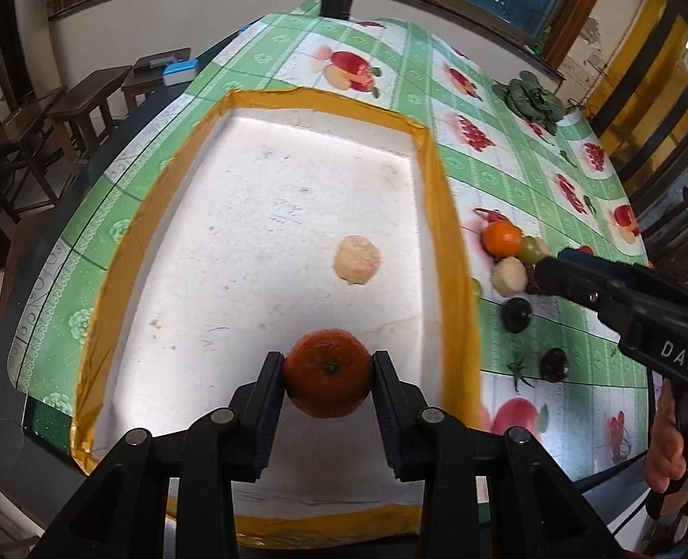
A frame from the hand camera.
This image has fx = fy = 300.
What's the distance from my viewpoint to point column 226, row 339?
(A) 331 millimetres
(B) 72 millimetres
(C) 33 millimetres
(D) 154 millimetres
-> (D) 154 millimetres
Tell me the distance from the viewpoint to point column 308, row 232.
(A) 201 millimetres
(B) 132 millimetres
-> (A) 201 millimetres
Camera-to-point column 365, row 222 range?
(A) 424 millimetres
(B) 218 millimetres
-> (B) 218 millimetres
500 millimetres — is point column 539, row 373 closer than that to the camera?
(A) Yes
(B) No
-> (A) Yes
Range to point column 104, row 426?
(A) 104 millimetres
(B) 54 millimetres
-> (A) 104 millimetres
